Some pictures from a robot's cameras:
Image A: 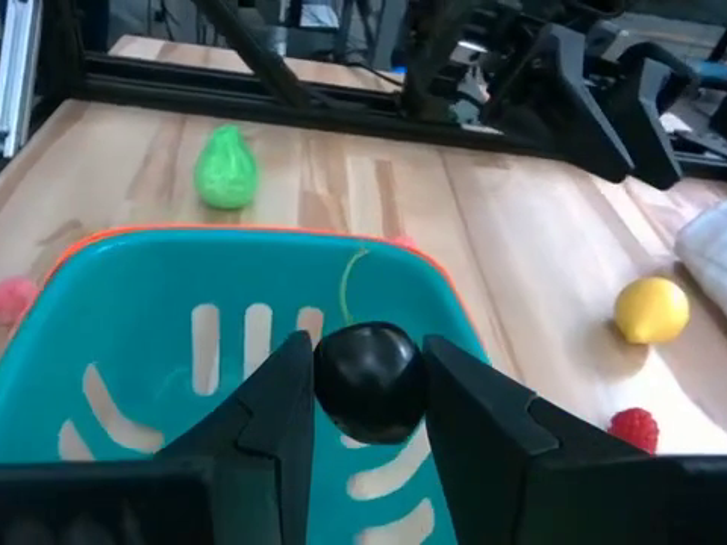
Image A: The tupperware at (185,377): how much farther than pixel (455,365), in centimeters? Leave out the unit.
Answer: 16.8
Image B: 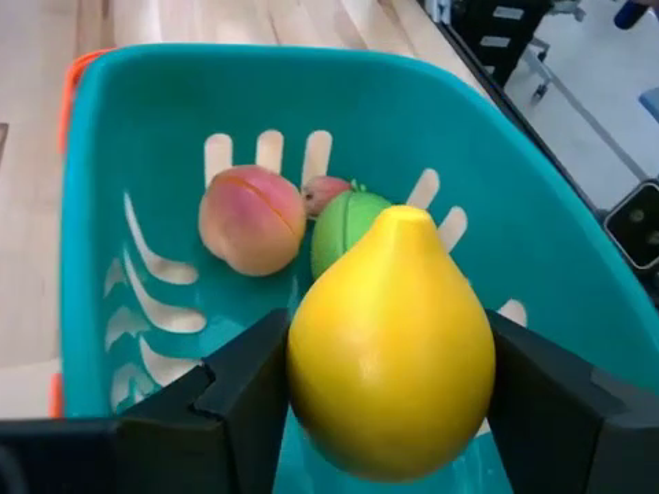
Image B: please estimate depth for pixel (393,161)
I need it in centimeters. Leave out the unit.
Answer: 25.9
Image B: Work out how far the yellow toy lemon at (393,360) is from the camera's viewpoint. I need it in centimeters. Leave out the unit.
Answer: 7.9
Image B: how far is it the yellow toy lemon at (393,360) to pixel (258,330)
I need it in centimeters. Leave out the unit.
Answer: 2.9
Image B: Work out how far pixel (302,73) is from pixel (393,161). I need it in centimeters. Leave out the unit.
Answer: 7.0
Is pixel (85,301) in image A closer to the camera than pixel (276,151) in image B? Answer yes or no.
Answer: yes
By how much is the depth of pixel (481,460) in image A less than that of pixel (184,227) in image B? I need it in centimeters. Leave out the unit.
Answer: 17.0
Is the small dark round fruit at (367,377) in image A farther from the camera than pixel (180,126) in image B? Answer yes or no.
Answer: no
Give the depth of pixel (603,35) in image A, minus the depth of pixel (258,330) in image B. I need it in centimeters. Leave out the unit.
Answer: 17.2
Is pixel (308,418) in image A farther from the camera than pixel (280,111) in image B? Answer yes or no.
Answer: no
